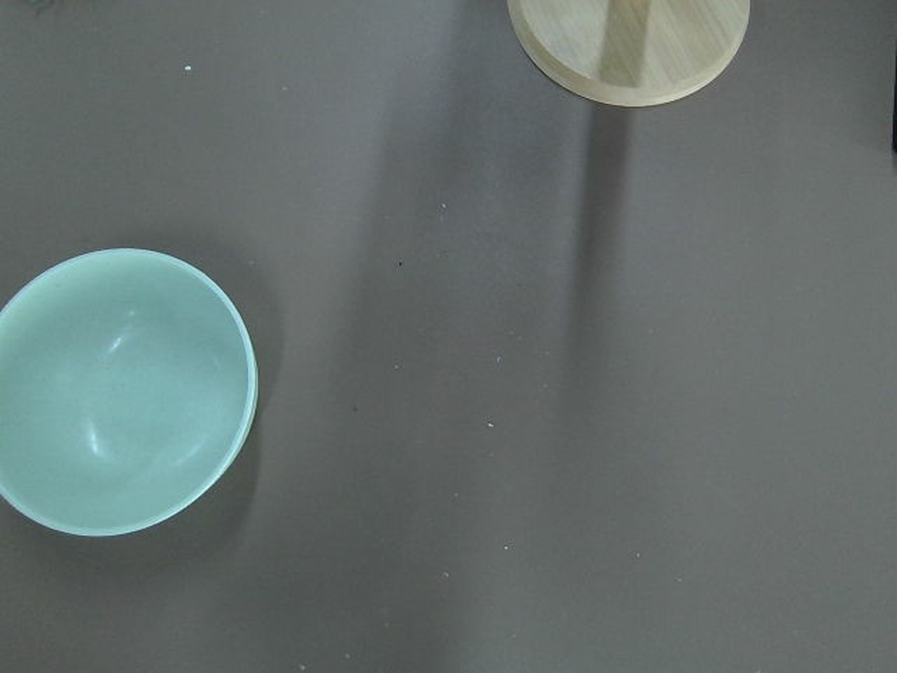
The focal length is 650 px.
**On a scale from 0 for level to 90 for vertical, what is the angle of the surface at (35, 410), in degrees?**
57°

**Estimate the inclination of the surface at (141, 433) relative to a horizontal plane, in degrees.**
6°

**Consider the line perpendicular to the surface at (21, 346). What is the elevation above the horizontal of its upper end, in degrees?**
21°

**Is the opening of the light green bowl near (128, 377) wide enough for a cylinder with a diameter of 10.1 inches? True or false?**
false

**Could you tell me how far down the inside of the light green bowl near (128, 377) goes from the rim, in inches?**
1.9 inches

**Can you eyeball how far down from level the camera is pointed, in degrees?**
78°

